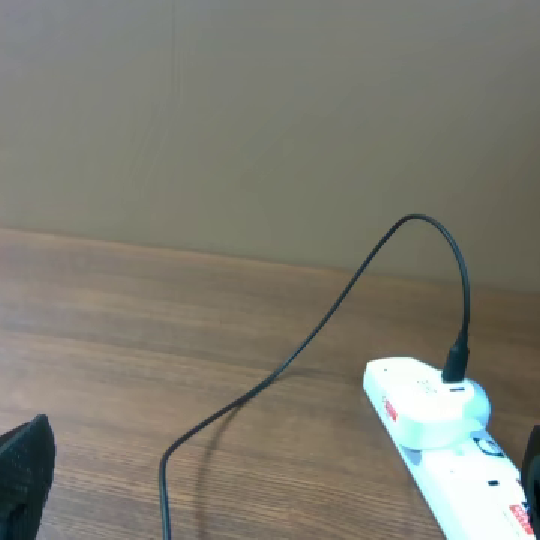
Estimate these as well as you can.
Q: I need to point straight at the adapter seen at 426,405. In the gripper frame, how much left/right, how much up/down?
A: Right: 8.7 centimetres, down: 13.9 centimetres.
